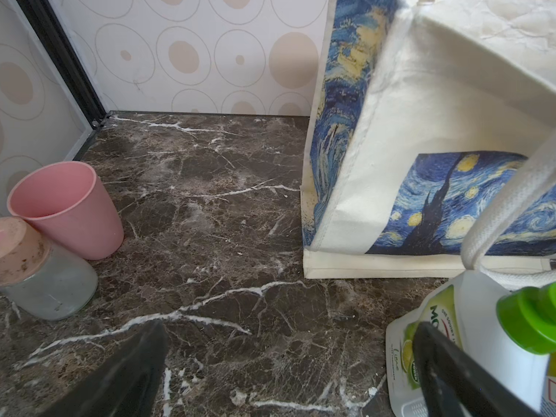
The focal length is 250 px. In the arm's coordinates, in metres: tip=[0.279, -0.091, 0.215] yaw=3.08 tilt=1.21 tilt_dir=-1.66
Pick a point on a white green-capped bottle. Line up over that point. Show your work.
White green-capped bottle: pixel (504, 342)
Spot straight below the gripper: (273, 399)
Error right in the image ≈ 0.128 m
Error up in the image ≈ 0.010 m
Image right, in the arm's axes = (cos(yaw), sin(yaw)) = (cos(3.08), sin(3.08)) = (-0.998, 0.062)
Image up, in the arm's axes = (-sin(yaw), cos(yaw)) = (-0.062, -0.998)
Move = error right × image right + error up × image up = 0.128 × (-0.998, 0.062) + 0.010 × (-0.062, -0.998) = (-0.128, -0.002) m
Target = tip + move = (0.279, -0.091) + (-0.128, -0.002) = (0.151, -0.093) m
Length of the move = √((-0.128)² + (-0.002)²) = 0.128 m
Lined up already (within 0.02 m)? 0.128 ≥ 0.02, so no
